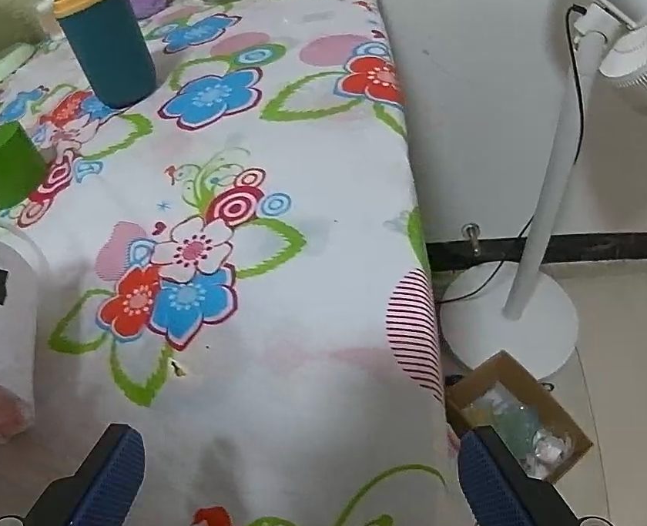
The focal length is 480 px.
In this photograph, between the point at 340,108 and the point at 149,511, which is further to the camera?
the point at 340,108

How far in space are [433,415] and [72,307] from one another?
0.569 feet

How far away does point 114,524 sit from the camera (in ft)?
0.279

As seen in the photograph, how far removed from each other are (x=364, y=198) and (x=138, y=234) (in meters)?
0.117

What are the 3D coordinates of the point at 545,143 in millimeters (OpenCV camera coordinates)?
(414, -229, 800)

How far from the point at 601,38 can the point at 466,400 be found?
662 mm

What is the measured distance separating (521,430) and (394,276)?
0.728 metres

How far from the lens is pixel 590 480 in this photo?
0.741 m

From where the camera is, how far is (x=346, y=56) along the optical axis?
0.334 metres

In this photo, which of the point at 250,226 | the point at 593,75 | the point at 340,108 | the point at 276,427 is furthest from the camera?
the point at 593,75

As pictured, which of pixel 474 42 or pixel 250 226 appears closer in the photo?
pixel 250 226

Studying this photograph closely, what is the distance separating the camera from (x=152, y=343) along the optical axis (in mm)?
187

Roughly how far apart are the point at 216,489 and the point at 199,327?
6.8cm

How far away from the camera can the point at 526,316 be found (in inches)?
37.79

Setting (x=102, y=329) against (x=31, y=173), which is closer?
(x=102, y=329)

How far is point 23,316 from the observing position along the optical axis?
15.8 centimetres

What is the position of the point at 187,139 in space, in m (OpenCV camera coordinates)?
(-0.086, -0.080, 0.290)

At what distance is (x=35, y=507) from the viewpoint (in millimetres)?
70

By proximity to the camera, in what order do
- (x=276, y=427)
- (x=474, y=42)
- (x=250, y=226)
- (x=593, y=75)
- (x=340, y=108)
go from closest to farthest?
(x=276, y=427) < (x=250, y=226) < (x=340, y=108) < (x=593, y=75) < (x=474, y=42)

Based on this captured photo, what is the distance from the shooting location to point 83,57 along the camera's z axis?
0.317 meters

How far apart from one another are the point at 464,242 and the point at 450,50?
0.444 meters

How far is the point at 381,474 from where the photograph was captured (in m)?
0.138

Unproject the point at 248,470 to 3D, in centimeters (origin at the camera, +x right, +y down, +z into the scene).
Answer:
(-2.5, 6.9, 14.6)
